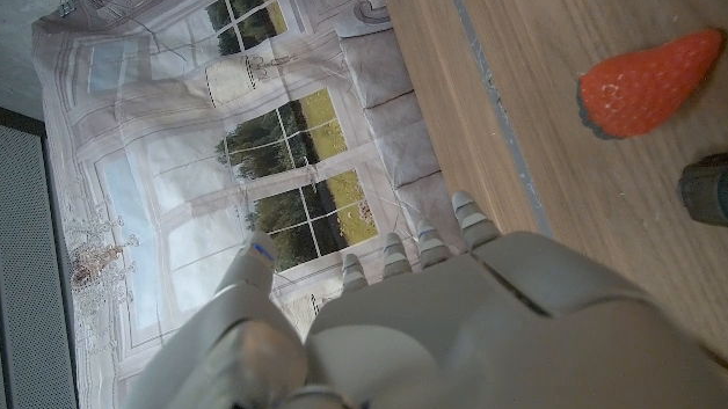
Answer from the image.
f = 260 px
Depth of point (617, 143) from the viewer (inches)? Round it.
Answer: 7 inches
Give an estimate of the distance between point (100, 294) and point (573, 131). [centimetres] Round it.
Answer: 87 centimetres
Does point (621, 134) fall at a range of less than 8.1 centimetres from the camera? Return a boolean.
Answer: false
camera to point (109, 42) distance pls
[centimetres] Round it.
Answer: 69 centimetres
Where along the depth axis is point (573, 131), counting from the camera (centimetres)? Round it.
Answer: 21 centimetres
